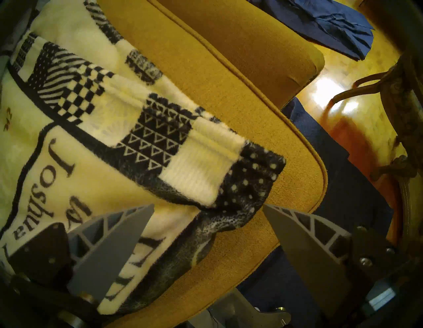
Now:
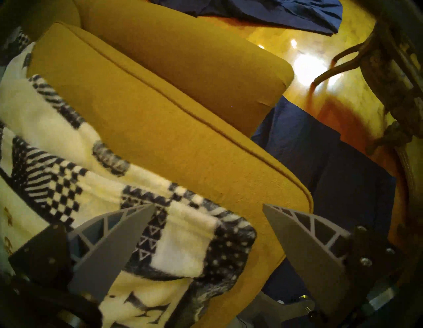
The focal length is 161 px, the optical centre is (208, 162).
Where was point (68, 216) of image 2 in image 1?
[77, 118]
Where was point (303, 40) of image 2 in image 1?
[330, 58]
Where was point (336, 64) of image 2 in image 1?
[358, 87]
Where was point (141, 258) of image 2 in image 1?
[149, 168]
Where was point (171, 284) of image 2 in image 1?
[175, 209]
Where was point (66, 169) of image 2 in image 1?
[93, 70]
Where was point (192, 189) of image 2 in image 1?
hidden
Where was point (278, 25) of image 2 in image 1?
[309, 38]
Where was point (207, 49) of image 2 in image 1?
[248, 21]
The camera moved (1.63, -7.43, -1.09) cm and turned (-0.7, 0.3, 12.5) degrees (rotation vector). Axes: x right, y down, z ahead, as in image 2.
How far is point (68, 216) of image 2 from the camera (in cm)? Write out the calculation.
In image 1: (77, 118)
Lens distortion: too large to triangulate
Estimated depth: about 14.8 cm
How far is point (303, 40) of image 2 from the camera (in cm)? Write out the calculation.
In image 1: (330, 58)
Lens distortion: too large to triangulate
Estimated depth: about 102.6 cm
